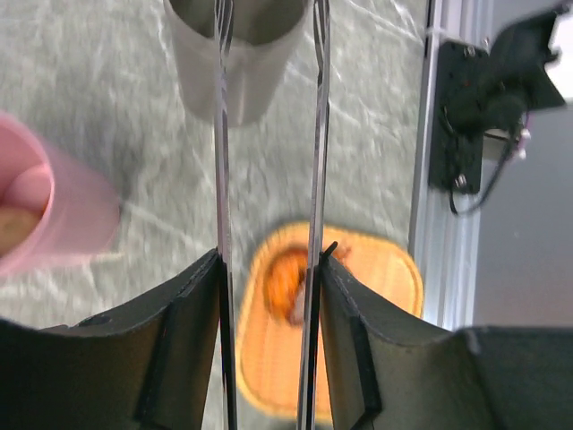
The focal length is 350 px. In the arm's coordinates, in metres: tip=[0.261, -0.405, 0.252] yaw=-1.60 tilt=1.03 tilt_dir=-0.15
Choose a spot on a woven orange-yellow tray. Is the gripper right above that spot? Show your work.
Woven orange-yellow tray: at (267, 340)
Spot straight below the gripper: (235, 262)
Gap right in the picture ≈ 0.035 m
Gap up in the picture ≈ -0.080 m
Picture right, in the arm's axes = (cos(yaw), sin(yaw)) = (cos(-1.60), sin(-1.60)) = (-0.029, -1.000)
Picture up, in the arm's axes = (-sin(yaw), cos(yaw)) = (1.000, -0.029)
Move = gap right * picture right + gap up * picture up = 0.035 * (-0.029, -1.000) + (-0.080) * (1.000, -0.029) = (-0.081, -0.033) m
Target = tip + move = (0.261, -0.405) + (-0.081, -0.033) = (0.180, -0.438) m
Distance to move = sqrt((-0.081)^2 + (-0.033)^2) = 0.087 m
Lined up (within 0.02 m)? 0.087 >= 0.02, so no
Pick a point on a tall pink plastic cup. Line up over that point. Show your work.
Tall pink plastic cup: at (92, 205)
Spot straight below the gripper: (235, 262)
Gap right in the picture ≈ -0.118 m
Gap up in the picture ≈ 0.042 m
Picture right, in the arm's axes = (cos(yaw), sin(yaw)) = (cos(-1.60), sin(-1.60)) = (-0.029, -1.000)
Picture up, in the arm's axes = (-sin(yaw), cos(yaw)) = (1.000, -0.029)
Move = gap right * picture right + gap up * picture up = -0.118 * (-0.029, -1.000) + 0.042 * (1.000, -0.029) = (0.045, 0.117) m
Target = tip + move = (0.261, -0.405) + (0.045, 0.117) = (0.306, -0.288) m
Distance to move = sqrt(0.045^2 + 0.117^2) = 0.125 m
Already lined up (within 0.02 m)? 0.125 >= 0.02, so no
